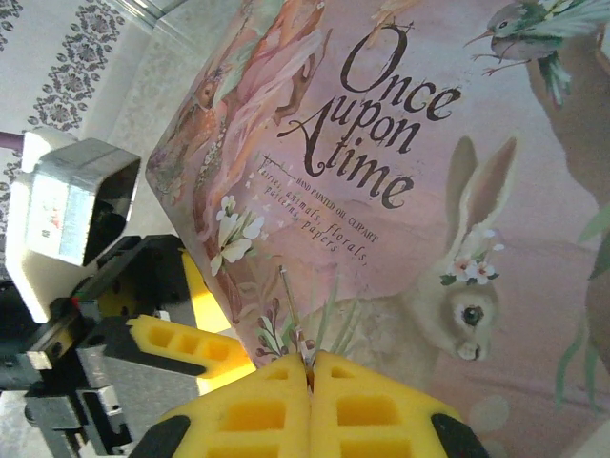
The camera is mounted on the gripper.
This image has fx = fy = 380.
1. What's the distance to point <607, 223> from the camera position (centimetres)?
Its depth is about 7 centimetres.
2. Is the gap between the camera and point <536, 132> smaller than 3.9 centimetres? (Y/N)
N.
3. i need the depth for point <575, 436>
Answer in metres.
Looks like 0.07 metres.
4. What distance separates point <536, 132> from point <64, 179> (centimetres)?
~15 centimetres
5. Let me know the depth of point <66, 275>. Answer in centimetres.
Its depth is about 17 centimetres.
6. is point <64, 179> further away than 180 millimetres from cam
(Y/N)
N.
